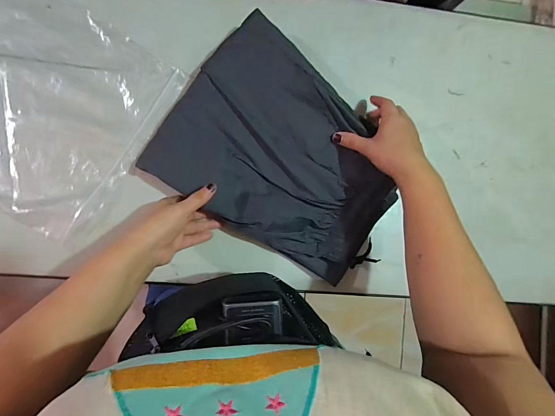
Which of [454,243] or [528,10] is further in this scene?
[528,10]

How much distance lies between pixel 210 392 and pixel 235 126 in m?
0.336

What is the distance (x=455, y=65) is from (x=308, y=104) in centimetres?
26.1

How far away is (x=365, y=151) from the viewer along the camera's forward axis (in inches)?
17.37

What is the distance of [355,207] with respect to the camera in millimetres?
474

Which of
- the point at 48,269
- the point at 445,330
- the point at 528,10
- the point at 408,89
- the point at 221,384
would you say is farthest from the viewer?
the point at 528,10

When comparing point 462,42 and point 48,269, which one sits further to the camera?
point 462,42

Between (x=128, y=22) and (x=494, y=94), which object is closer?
(x=128, y=22)

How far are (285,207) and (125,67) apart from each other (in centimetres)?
29.5

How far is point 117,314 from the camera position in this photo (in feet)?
1.108

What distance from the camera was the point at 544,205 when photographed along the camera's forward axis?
56.0 centimetres

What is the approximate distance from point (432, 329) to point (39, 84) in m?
0.574

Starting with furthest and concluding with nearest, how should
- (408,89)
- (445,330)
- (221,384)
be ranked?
(408,89), (445,330), (221,384)

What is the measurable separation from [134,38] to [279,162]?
0.266 meters

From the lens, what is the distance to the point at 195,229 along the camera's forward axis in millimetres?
449

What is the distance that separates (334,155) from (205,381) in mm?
346

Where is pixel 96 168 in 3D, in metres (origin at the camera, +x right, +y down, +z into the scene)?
(-0.253, -0.056, 0.449)

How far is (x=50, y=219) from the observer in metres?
0.437

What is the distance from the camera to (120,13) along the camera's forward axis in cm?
45.6

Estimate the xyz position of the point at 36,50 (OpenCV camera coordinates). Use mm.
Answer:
(-328, -213, 438)

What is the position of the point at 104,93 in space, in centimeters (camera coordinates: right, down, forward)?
(-24.0, -15.8, 45.0)

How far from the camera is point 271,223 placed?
1.482 feet

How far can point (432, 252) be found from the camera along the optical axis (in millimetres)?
363
